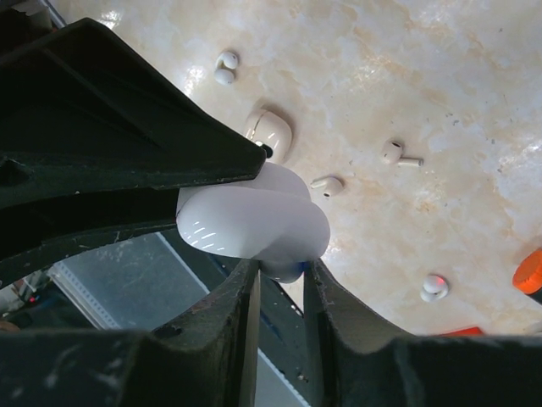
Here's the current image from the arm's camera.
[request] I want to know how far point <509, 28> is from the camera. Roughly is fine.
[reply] It's about 21 centimetres away.
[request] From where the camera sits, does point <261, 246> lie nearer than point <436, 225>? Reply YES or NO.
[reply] YES
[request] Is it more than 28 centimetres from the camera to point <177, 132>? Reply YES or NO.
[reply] NO
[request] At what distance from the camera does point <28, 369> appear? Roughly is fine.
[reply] I'd say 3 centimetres.
